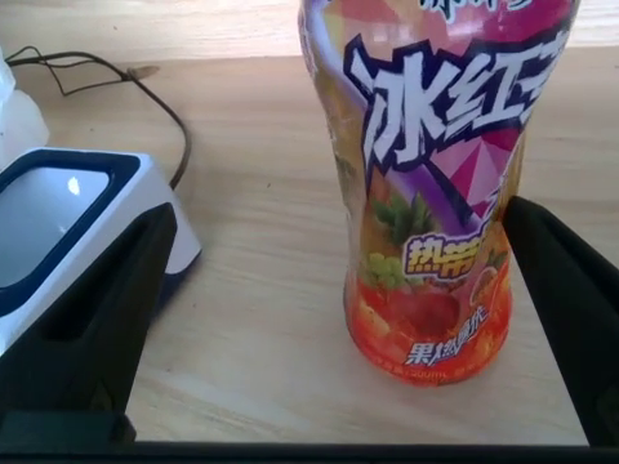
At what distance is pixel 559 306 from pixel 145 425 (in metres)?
0.155

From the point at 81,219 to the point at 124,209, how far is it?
0.055ft

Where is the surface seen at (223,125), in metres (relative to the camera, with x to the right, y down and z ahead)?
(-0.070, -0.086, 0.343)

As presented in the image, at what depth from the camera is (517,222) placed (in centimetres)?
11.3

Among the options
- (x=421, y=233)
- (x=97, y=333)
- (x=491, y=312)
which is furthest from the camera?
(x=491, y=312)

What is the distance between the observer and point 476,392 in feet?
0.493

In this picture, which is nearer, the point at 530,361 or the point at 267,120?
the point at 530,361

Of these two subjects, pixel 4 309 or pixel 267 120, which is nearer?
pixel 4 309

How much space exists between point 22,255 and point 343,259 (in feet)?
0.481

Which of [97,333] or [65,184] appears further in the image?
[65,184]

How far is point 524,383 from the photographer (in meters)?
0.148

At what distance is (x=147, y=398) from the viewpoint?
0.176 m

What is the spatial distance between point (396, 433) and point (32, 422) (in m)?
0.119

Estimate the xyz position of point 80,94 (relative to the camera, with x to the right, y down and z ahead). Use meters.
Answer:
(-0.261, -0.157, 0.477)

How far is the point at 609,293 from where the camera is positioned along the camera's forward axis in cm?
8.4

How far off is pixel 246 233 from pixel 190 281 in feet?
0.136

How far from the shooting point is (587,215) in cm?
20.3

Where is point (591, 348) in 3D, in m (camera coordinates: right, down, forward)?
(0.056, 0.023, 0.083)

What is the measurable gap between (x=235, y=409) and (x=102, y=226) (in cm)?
9.0

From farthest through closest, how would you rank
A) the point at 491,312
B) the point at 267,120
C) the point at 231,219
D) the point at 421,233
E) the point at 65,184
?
1. the point at 267,120
2. the point at 231,219
3. the point at 65,184
4. the point at 491,312
5. the point at 421,233

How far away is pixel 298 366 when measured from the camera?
17.1cm

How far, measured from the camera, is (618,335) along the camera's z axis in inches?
2.97

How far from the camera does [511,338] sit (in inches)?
6.34
